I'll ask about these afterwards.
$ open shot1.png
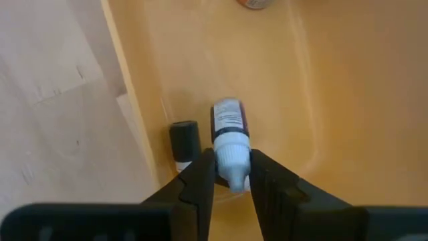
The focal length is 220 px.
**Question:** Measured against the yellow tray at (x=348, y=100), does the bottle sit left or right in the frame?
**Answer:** left

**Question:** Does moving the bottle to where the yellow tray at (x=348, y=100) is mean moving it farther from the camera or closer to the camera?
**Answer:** farther

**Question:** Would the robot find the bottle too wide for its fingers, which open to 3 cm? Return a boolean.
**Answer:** false

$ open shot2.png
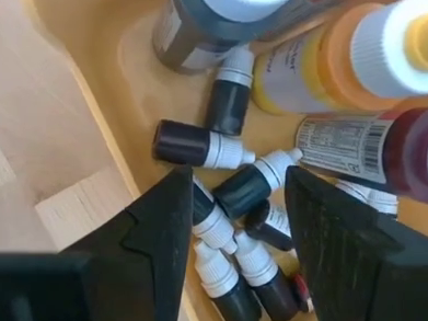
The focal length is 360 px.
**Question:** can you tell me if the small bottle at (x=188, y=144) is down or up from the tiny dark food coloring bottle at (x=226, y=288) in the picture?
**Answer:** up

